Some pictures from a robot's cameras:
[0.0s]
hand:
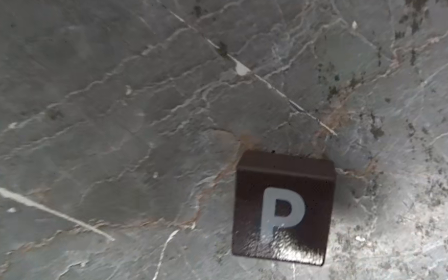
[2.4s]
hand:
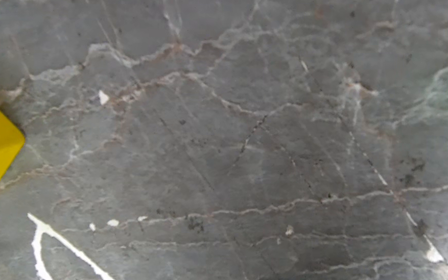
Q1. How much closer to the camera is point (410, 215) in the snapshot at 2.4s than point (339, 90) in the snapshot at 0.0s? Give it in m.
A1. 0.026 meters

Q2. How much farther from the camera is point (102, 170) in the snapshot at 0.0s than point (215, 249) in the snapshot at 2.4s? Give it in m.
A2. 0.031 meters

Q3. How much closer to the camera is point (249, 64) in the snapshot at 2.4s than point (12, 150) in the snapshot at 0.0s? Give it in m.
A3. 0.053 meters

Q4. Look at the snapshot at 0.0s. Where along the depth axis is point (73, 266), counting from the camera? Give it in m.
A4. 0.144 meters

